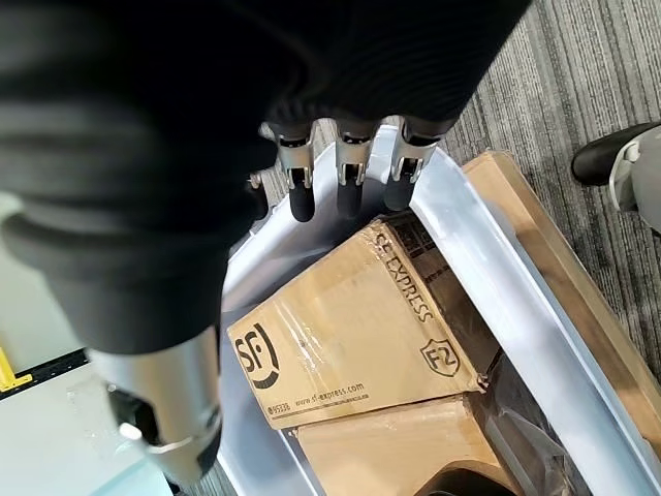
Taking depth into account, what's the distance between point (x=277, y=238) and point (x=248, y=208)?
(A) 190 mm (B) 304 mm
(A) 190 mm

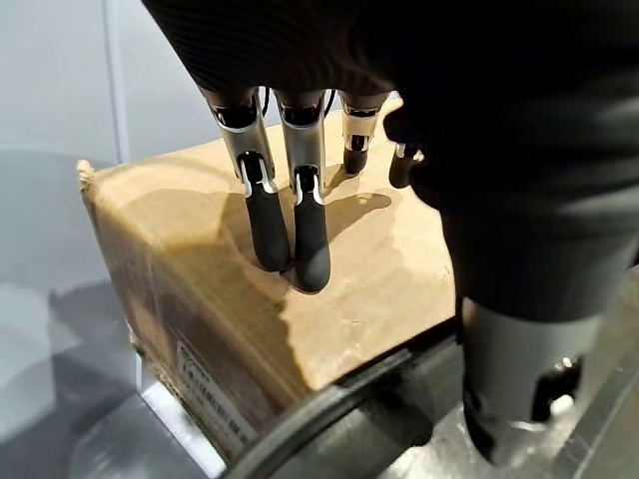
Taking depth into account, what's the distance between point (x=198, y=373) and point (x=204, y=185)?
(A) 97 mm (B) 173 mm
(A) 97 mm

